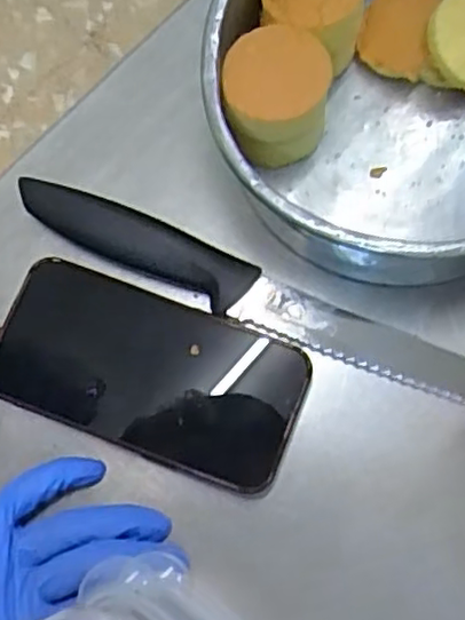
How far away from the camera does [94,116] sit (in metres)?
0.408

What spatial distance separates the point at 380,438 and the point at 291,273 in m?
0.092

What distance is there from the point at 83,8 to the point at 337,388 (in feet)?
3.679

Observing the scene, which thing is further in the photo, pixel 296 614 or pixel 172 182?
pixel 172 182

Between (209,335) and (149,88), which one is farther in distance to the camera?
(149,88)

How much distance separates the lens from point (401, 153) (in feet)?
1.271

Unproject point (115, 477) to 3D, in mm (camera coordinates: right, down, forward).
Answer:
(-56, 80, 368)

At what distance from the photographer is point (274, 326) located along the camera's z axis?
374 mm

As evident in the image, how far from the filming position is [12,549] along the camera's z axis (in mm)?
339

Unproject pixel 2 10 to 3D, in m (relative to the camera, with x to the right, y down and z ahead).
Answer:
(-0.378, -0.495, 1.269)

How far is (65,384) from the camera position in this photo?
369 millimetres

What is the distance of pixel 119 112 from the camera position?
40.9 centimetres

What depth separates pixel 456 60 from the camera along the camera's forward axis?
0.363m

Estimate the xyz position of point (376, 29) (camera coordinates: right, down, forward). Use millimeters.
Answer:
(75, -147, 388)

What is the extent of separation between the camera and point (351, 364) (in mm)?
371

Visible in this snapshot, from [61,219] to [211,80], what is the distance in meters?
0.111

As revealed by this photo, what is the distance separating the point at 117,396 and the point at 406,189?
0.587 ft

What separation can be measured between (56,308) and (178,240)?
2.66 inches

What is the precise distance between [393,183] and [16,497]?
23.6 cm

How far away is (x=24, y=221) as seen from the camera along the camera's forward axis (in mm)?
396
